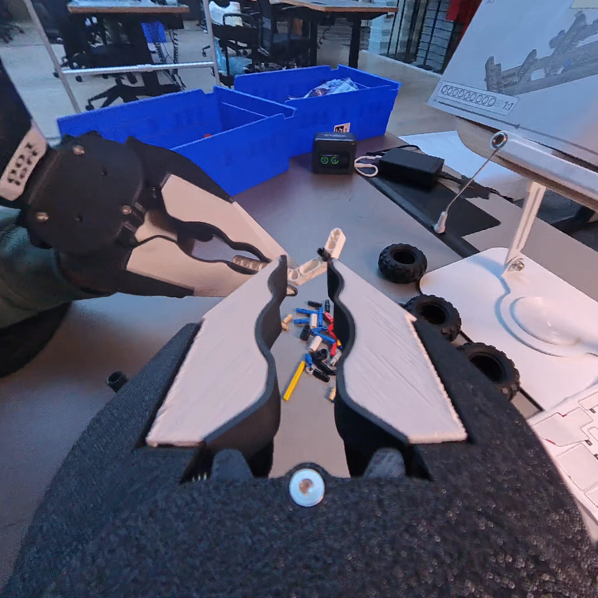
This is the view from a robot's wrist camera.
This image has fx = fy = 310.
sensor-to-surface at x=297, y=33 distance	3333 millimetres
depth to the surface at x=526, y=135	221 millimetres
viewer distance to the surface at x=6, y=557	197 millimetres
dist the surface at x=297, y=33 to the surface at x=299, y=85	3607 millimetres
measured distance the surface at x=444, y=204 to the surface at x=6, y=557	589 millimetres
est. distance the surface at x=331, y=100 to the surface at x=526, y=135	428 millimetres
the surface at x=299, y=85 distance to camera	703 millimetres
the surface at x=331, y=100 depth value	554 millimetres
